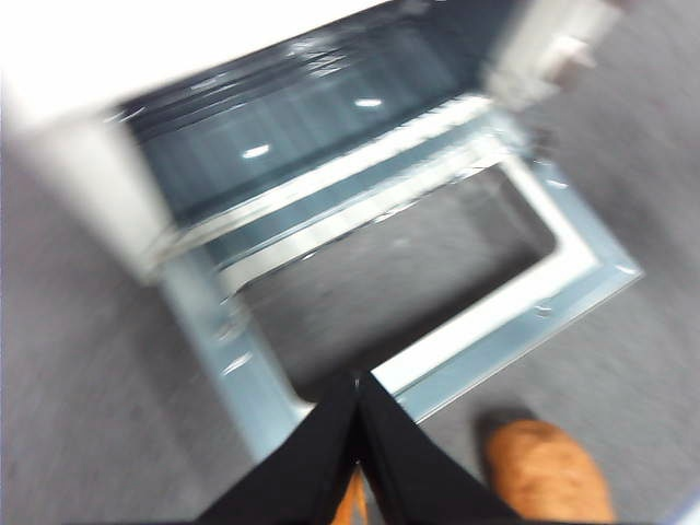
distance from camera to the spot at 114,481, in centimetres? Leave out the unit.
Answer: 30.6
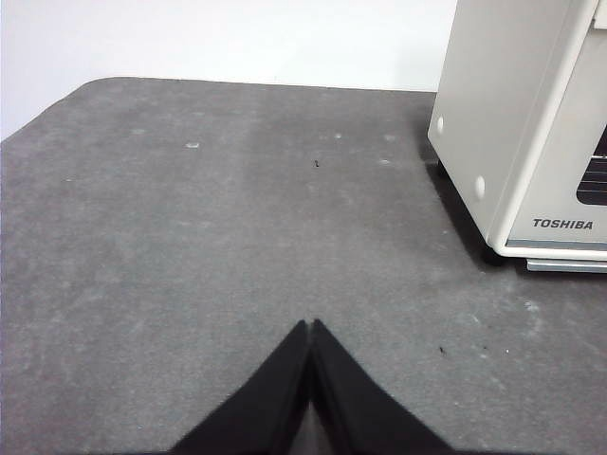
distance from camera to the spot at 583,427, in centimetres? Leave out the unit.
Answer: 23.0
